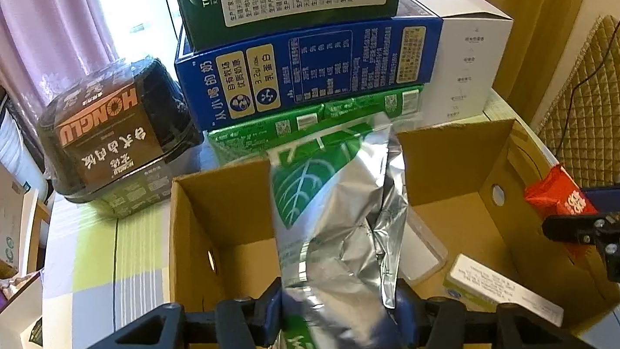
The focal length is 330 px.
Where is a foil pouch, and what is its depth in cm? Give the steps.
Pixel: (337, 186)
Edge pixels: (277, 250), (401, 243)
Size in pixels = sqrt((401 - 277)^2 + (250 - 243)^2) = 124 px
Real size: about 5.3 cm
Depth = focal length * real size / size in pixels = 330 * 5.3 / 124 = 14.1 cm
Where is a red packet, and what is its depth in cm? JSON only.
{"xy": [554, 194], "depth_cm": 18.4}
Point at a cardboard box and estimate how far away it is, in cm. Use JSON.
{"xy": [223, 253], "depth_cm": 33.8}
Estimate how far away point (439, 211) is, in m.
0.38
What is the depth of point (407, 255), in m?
0.34
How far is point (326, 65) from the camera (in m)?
0.31
